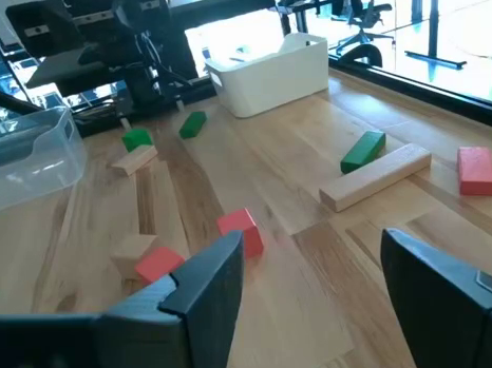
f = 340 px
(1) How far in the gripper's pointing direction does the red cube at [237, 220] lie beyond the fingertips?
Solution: 169 millimeters
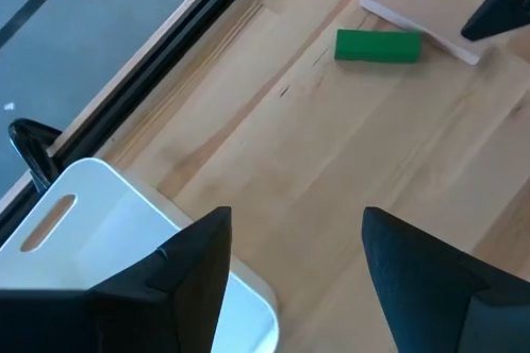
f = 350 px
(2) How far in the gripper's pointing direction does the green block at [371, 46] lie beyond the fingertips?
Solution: 235 millimeters
